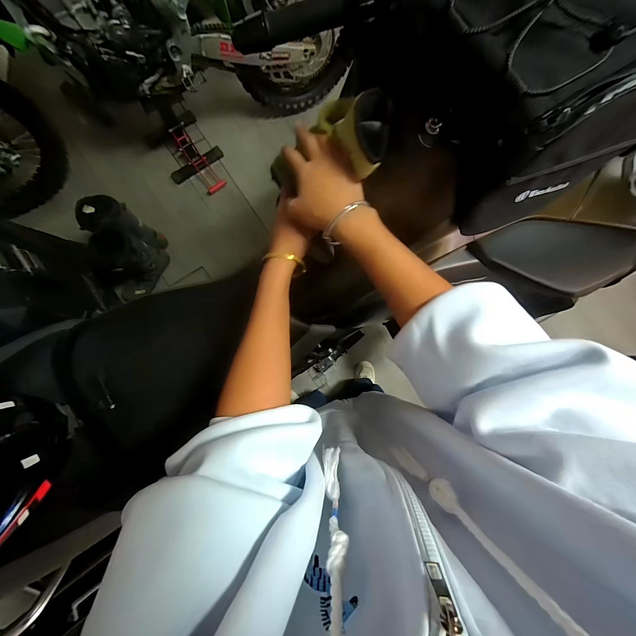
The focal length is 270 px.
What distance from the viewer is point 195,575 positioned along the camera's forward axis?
6.23 inches

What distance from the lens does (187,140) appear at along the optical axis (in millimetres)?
1401

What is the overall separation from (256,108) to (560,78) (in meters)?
1.775

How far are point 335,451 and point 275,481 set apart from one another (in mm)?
90

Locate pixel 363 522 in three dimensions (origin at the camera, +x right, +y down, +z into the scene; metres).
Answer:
(0.040, 0.177, 0.234)

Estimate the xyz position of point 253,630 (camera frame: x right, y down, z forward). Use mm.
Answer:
(-35, 171, 147)

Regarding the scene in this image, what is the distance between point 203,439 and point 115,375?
28.4 cm

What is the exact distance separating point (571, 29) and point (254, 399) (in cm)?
42.3

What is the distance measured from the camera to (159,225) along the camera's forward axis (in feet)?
4.674

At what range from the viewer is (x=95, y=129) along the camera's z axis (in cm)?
140.3

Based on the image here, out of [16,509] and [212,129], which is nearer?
[16,509]

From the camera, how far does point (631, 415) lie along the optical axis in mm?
183

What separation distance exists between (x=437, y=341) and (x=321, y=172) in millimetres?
226

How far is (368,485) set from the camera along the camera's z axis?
251mm

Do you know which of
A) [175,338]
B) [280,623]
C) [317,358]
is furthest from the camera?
[317,358]

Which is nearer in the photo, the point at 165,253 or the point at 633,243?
the point at 633,243

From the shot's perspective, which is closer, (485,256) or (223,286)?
(485,256)

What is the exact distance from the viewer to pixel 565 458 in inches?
6.40

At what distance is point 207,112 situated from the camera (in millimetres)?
1524

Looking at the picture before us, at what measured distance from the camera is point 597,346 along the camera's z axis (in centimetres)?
19.2

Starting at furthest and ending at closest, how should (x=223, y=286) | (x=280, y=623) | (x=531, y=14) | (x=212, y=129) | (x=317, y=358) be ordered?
(x=212, y=129), (x=317, y=358), (x=223, y=286), (x=531, y=14), (x=280, y=623)

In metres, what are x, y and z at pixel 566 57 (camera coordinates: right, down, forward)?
(0.207, -0.218, 0.225)

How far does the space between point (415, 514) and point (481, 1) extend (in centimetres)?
40.5
